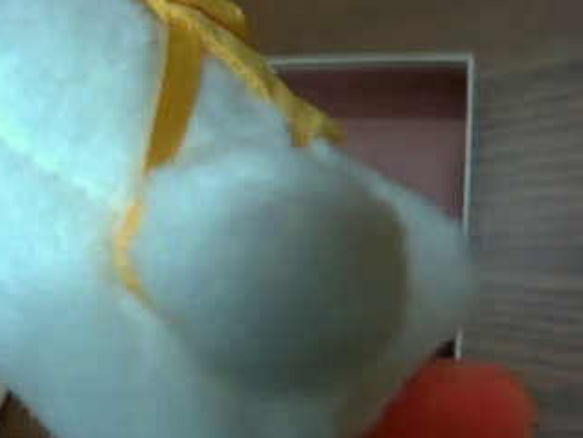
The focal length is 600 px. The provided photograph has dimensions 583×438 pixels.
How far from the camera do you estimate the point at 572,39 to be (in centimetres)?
35.4

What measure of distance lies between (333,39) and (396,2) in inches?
1.72

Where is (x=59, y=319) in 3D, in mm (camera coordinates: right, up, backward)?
(-26, -11, -64)

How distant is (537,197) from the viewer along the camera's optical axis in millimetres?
345

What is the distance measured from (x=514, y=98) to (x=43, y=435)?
0.365 meters

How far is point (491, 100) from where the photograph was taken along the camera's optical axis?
1.177 ft

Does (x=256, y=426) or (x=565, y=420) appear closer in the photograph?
(x=256, y=426)

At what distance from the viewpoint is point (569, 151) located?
0.345 metres

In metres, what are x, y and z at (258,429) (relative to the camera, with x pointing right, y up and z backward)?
(-0.004, -0.024, -0.070)

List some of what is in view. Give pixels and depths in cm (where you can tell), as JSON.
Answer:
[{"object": "duck", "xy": [109, 203]}, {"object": "container", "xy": [420, 111], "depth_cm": 36.6}]

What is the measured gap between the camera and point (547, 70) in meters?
0.354

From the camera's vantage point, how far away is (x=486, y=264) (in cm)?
34.6

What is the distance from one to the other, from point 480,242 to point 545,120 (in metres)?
0.076

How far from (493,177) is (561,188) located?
3.3cm

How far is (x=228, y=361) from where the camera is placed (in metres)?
0.069

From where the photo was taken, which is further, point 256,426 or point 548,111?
point 548,111

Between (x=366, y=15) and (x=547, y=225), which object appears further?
(x=366, y=15)

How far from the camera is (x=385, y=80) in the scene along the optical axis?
1.229 feet
